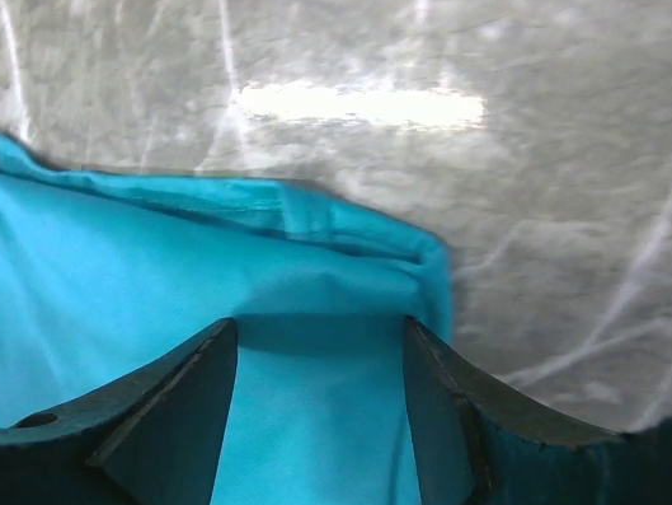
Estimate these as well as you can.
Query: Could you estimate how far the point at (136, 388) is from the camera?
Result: 9.1 cm
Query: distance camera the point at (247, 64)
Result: 16.0 cm
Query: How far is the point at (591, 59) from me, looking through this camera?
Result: 12.0 cm
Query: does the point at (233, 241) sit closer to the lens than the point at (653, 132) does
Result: No
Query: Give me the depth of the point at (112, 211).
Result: 18.0 cm
